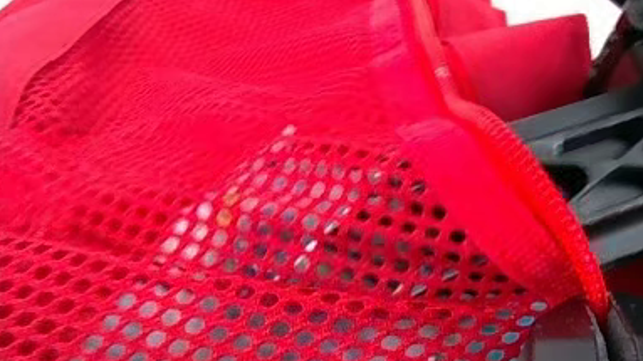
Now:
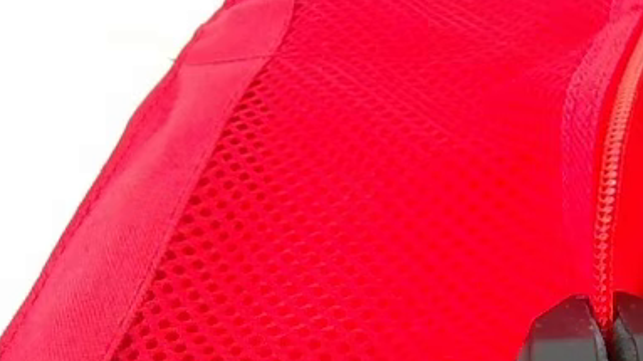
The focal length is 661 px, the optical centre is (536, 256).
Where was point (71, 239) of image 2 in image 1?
out of view
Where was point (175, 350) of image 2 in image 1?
out of view
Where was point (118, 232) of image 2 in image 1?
out of view
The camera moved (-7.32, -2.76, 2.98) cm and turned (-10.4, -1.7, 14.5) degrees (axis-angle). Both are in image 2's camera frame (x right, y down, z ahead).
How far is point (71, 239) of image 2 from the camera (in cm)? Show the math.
Match in image 1: out of view, so can't triangulate
Depth ≈ 15.7 cm
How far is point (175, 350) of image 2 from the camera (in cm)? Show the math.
Match in image 1: out of view, so can't triangulate
Depth ≈ 12.1 cm
